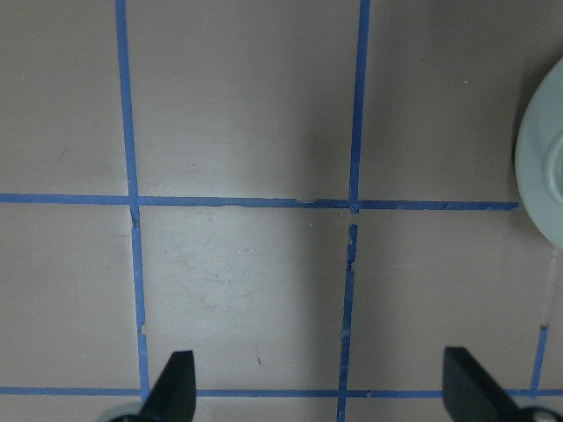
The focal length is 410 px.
Operator: Tell me the distance from the viewpoint to the spot at (373,331). Answer in cm.
Robot: I'd estimate 48.4 centimeters.
Operator: Give me the depth of the spot at (184,19). Answer in cm.
Robot: It's about 40.2 centimeters away.
Operator: please estimate depth for the spot at (341,189)
Answer in cm.
Robot: The camera is 44.4 centimeters from the spot at (341,189).
